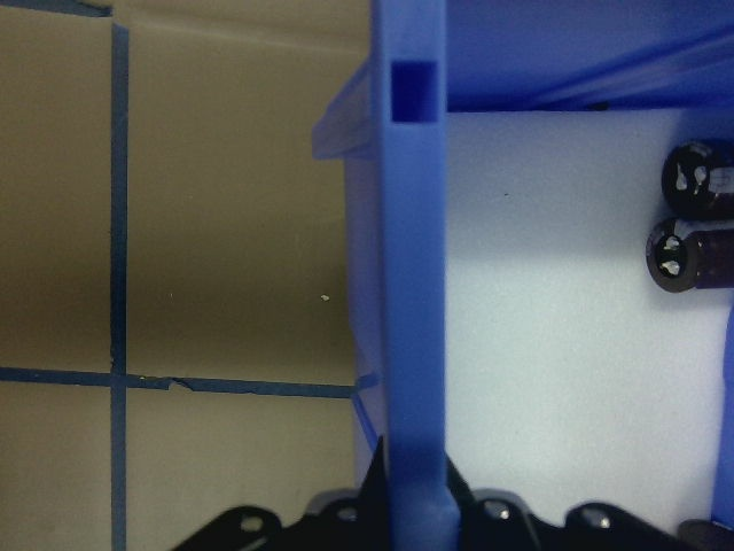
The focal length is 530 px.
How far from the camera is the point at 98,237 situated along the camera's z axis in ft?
1.14

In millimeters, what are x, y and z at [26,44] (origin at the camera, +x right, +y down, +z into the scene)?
(-209, -139, 319)

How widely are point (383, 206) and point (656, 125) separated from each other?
10.52 inches

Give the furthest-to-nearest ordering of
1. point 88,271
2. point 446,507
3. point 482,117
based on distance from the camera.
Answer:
point 88,271 → point 482,117 → point 446,507

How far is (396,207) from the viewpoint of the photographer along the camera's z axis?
0.10 m

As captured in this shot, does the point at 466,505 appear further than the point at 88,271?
No

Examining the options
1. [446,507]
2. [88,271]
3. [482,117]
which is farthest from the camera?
[88,271]

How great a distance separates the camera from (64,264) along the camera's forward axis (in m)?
0.35

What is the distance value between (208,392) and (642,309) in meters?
0.29

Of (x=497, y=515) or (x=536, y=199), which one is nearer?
(x=497, y=515)

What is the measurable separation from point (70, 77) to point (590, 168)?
0.32 meters

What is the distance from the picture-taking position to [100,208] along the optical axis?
1.125ft

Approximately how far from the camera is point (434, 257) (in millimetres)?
98

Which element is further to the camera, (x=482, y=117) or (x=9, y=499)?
(x=9, y=499)

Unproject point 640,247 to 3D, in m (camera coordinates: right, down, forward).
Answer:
(0.158, -0.016, 0.312)

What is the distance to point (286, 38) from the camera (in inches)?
13.06

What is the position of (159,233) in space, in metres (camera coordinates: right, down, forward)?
(-0.140, -0.027, 0.350)

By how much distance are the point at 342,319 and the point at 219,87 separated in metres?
0.17

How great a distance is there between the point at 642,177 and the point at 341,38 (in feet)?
0.66

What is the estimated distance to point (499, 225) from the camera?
11.83 inches

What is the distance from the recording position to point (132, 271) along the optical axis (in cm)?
35.3

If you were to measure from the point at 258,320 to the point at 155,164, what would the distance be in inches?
4.81

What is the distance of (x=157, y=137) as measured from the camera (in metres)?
0.34
